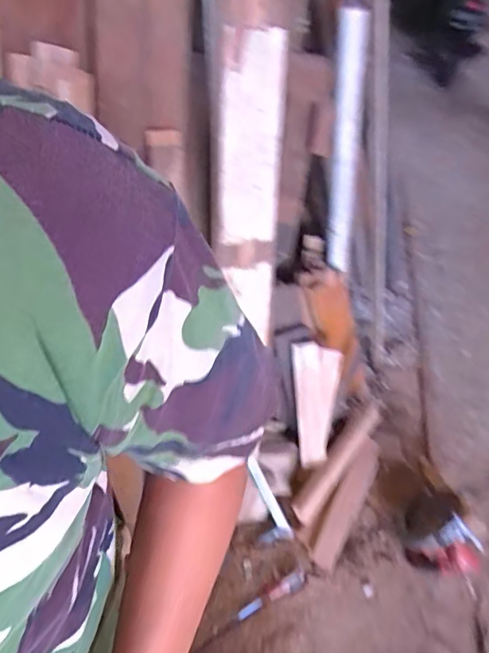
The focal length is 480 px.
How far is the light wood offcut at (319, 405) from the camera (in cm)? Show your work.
Edges: (311, 341), (320, 463)
Real size ≈ 36.4 cm
Apparent size = √((320 − 311)² + (463 − 341)²) = 122 px
Depth = focal length × real size / apparent size = 480 × 36.4 / 122 = 143.2 cm
